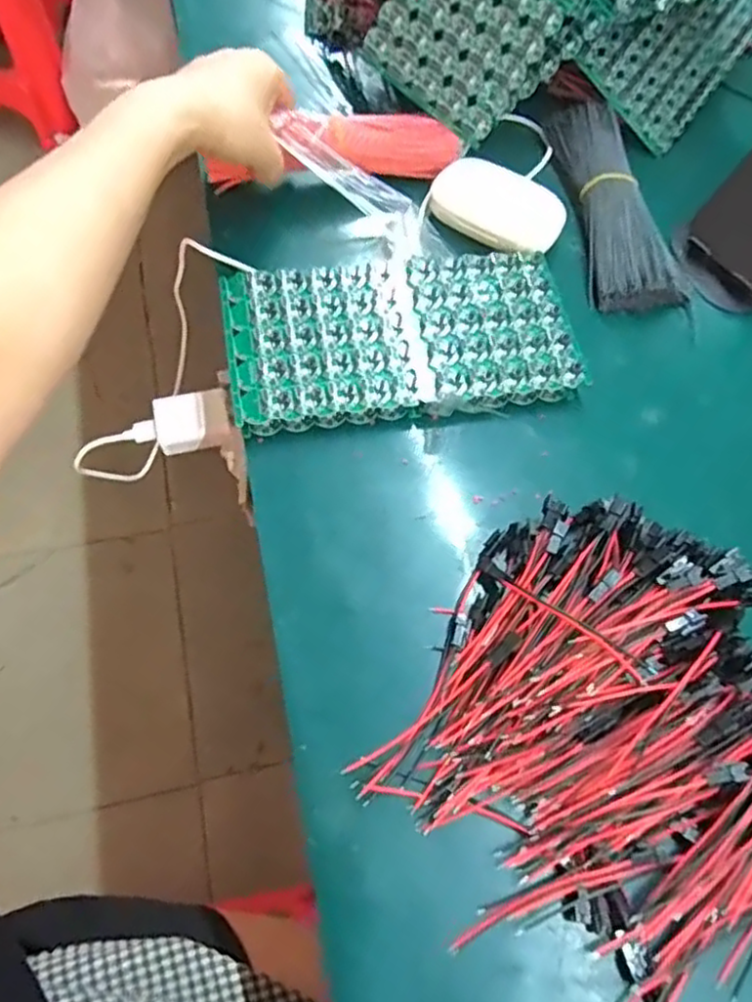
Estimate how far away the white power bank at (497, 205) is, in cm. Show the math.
Edges: (435, 177), (559, 237)
True size ≈ 9.5 cm
Size in pixels = sqrt((559 - 435)^2 + (237 - 177)^2) = 138 px
Focal length ≈ 690 px
Distance from the camera = focal length * true size / size in pixels = 690 * 9.5 / 138 = 47.5 cm
